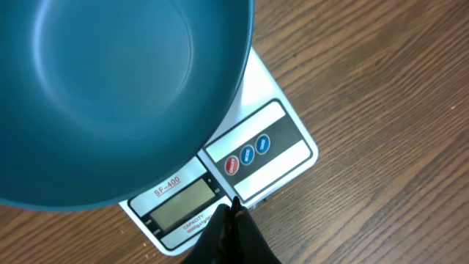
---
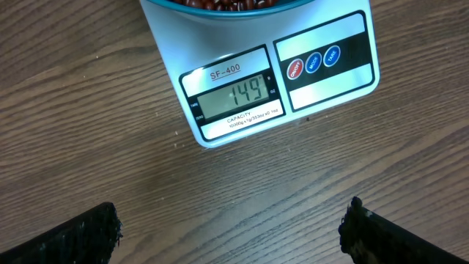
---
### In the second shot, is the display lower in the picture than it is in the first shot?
no

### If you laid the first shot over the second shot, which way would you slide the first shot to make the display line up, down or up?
up

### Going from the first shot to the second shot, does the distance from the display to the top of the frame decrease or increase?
decrease

